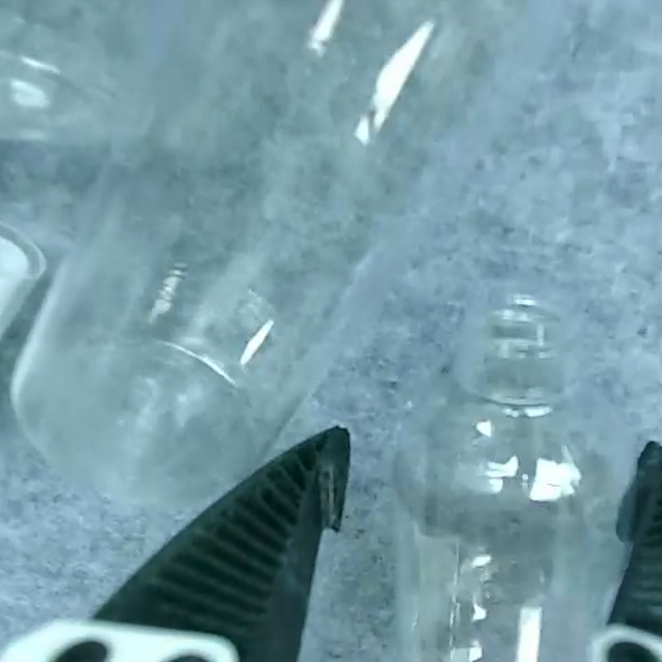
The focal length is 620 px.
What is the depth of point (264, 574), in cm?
8.9
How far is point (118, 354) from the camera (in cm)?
12.4
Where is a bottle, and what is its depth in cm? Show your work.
Location: (250, 234)
Edge pixels: (146, 133), (384, 295)
Span in the image = √((384 - 146)² + (295 - 133)²) = 288 px
Real span ≈ 4.9 cm
Distance from the camera = focal length · real span / span in the image = 620 · 4.9 / 288 = 10.5 cm
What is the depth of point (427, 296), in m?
0.116
